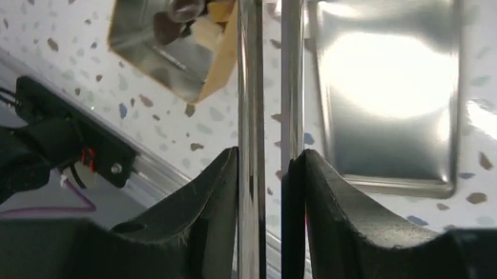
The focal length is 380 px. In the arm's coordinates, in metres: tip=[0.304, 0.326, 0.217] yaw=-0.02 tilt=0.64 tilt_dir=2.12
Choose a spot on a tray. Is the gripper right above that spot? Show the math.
Tray: pixel (386, 36)
Spot straight below the gripper: (271, 156)
Error right in the picture: about 0.020 m
Error up in the picture: about 0.020 m
Picture right, in the arm's axes = (cos(yaw), sin(yaw)) = (cos(-0.02), sin(-0.02)) = (1.000, -0.020)
Picture up, in the arm's axes = (-sin(yaw), cos(yaw)) = (0.020, 1.000)
Move = error right * picture right + error up * picture up = 0.020 * (1.000, -0.020) + 0.020 * (0.020, 1.000) = (0.020, 0.020) m
Goal = tip + move = (0.304, 0.326) + (0.020, 0.020) = (0.324, 0.346) m
Length of the move = sqrt(0.020^2 + 0.020^2) = 0.028 m
Lined up (within 0.02 m)? 0.028 >= 0.02, so no
